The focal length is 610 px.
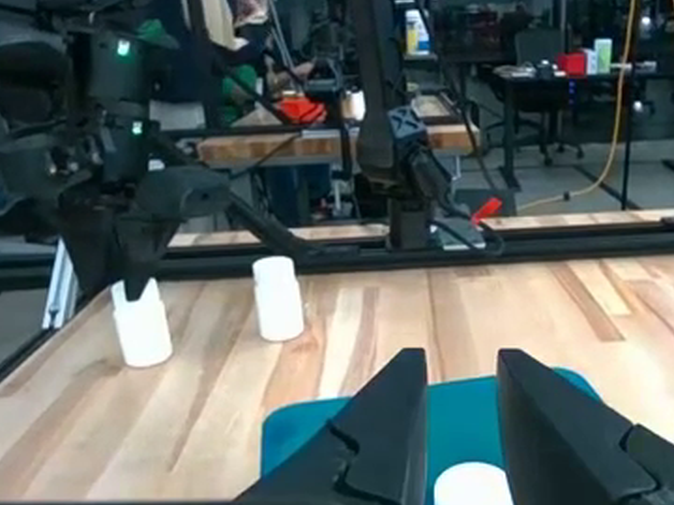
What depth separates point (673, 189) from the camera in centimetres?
354.5

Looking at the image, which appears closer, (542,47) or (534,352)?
(534,352)

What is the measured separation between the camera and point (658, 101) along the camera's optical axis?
4288 millimetres

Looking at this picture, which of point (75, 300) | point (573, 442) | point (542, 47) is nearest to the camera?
point (573, 442)

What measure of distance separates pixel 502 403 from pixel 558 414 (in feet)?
0.079

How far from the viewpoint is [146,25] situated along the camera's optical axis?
0.502 metres

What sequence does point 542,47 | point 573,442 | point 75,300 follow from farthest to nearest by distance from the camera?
point 542,47 → point 75,300 → point 573,442

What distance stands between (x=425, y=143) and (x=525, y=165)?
3786mm

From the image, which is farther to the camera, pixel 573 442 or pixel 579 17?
pixel 579 17

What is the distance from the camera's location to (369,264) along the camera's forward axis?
2.367 feet

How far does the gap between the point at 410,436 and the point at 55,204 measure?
1.459 feet

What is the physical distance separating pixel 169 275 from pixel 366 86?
0.318 meters

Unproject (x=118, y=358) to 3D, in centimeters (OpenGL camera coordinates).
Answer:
(-19.3, -9.6, -57.1)

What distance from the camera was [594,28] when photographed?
4.186 metres

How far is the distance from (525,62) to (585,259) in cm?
339.2

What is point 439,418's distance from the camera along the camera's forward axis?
0.357m

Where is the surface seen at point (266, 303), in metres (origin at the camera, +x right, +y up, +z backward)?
(-0.061, -0.047, -0.563)

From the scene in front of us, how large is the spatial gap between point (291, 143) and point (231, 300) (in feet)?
3.606

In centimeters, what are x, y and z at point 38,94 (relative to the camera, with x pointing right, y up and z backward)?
(-20.5, 11.0, -45.6)

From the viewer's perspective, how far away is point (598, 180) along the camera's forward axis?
3710mm

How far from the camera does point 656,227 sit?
0.728 metres

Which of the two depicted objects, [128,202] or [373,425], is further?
[128,202]

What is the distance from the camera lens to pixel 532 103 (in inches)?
147.34
